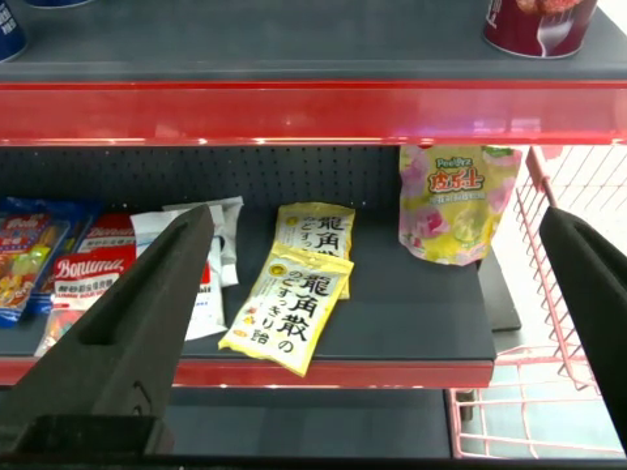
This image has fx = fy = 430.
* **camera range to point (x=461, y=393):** 96.0 cm
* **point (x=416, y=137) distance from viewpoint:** 28.4 cm
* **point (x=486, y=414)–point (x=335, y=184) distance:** 64.4 cm
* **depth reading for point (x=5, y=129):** 30.5 cm
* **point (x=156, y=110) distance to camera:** 29.0 cm
